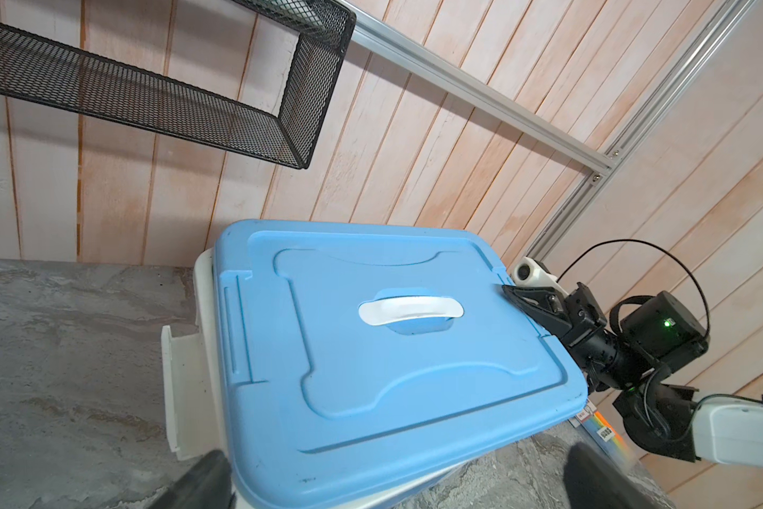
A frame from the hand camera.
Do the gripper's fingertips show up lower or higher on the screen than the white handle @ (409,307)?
In the 2D image, the gripper's fingertips appear lower than the white handle @ (409,307).
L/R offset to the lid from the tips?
0.4 cm to the left, roughly.
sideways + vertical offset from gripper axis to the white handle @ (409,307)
The gripper should go 1.5 cm to the right and 10.5 cm down.
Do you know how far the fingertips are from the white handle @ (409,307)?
roughly 25.2 cm
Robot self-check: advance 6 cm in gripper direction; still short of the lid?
Yes
